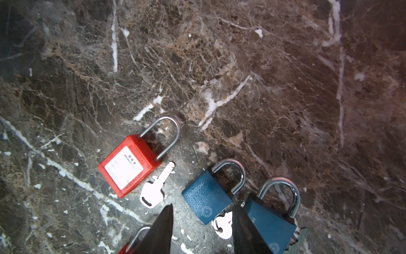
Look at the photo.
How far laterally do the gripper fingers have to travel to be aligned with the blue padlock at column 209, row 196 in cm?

Right 0.9 cm.

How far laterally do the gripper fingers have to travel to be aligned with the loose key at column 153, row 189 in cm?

Left 4.9 cm.

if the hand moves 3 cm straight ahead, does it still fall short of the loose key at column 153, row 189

Yep.

